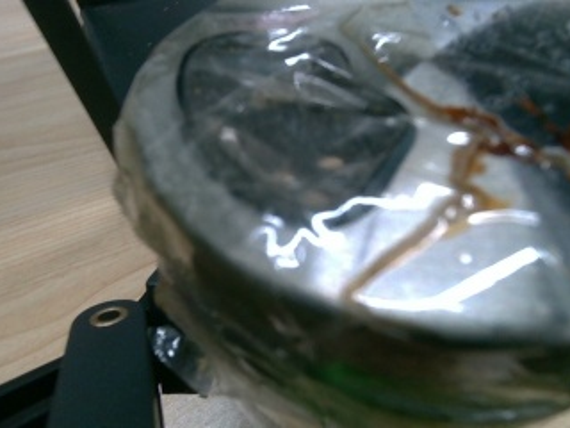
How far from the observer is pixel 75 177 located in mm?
190

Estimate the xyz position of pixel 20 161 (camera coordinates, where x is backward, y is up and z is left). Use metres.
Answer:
(-0.200, 0.026, 0.130)

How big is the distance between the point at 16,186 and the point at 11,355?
0.282 ft

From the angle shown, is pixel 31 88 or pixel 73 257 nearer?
pixel 73 257

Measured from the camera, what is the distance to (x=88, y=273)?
0.510 feet

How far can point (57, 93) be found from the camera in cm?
23.6

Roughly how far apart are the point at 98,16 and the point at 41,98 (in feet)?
0.247

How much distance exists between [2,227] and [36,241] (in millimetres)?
20

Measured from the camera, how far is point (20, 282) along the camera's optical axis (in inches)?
6.15

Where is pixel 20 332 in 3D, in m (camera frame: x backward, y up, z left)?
(-0.143, -0.042, 0.093)

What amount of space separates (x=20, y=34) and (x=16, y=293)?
22.4 cm

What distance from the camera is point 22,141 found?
0.210 metres

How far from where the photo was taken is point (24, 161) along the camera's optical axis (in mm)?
200

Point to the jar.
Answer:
[399,205]

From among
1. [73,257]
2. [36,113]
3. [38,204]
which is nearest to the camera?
[73,257]

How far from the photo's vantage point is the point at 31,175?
0.193m

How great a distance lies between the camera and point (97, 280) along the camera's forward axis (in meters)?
0.153

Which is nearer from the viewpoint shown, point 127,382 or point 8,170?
point 127,382
